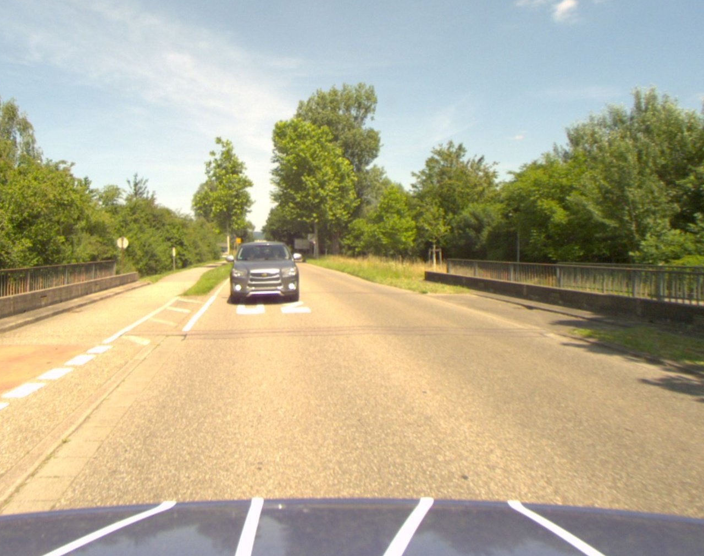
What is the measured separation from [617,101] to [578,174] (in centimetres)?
539

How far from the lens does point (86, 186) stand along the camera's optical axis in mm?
22645

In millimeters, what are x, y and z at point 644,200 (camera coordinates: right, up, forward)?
(12881, 3597, 25604)

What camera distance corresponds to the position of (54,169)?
846 inches

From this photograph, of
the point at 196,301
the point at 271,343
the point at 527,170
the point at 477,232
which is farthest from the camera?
the point at 477,232

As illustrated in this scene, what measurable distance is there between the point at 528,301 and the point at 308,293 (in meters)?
6.35

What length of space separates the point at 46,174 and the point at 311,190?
29846 mm

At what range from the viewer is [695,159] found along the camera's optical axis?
91.2ft

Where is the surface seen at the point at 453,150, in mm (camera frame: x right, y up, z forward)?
(10923, 14680, 60053)

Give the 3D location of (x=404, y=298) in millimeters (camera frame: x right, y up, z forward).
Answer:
(1411, -587, 15771)

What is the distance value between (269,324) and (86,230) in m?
14.3

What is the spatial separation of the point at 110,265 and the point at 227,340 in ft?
42.7

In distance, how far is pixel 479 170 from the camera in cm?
5705

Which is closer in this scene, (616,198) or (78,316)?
(78,316)

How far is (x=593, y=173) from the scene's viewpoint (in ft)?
88.4

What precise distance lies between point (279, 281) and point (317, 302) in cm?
131

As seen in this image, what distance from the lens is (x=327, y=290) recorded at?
17488 millimetres

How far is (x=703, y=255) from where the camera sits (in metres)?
23.8

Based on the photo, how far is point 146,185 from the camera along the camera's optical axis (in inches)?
1653

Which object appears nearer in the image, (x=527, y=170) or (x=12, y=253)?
(x=12, y=253)

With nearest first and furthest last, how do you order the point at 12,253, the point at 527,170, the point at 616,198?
the point at 12,253
the point at 616,198
the point at 527,170

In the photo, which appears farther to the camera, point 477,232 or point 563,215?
point 477,232

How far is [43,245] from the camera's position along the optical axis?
1725 cm
